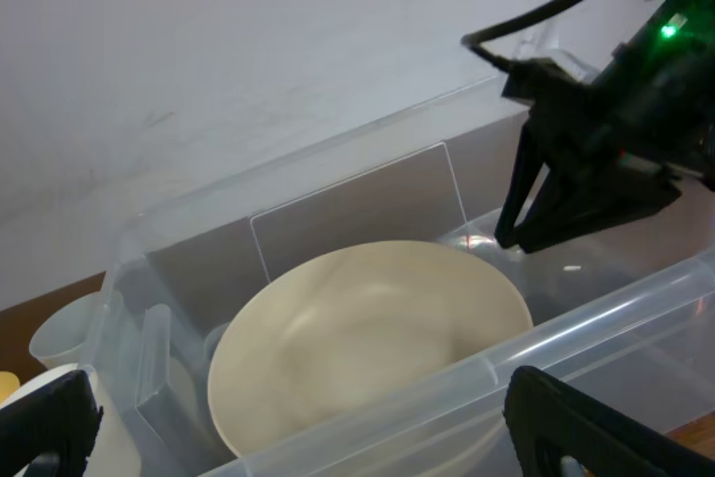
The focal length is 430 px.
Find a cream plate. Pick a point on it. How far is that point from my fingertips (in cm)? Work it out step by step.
Where the fingertips would meet: at (301, 392), depth ≈ 9.5 cm
Cream plate: at (388, 309), depth ≈ 32.8 cm
Forward = object depth − fingertip depth = 32.8 − 9.5 = 23.3 cm
Right of the fingertips ≈ 6.4 cm
Down from the fingertips ≈ 1.9 cm
Straight-line distance = √(forward² + right² + down²) = √(23.3² + 6.4² + 1.9²) = 24.2 cm
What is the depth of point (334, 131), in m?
0.60
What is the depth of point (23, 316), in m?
0.58
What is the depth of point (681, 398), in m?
0.21
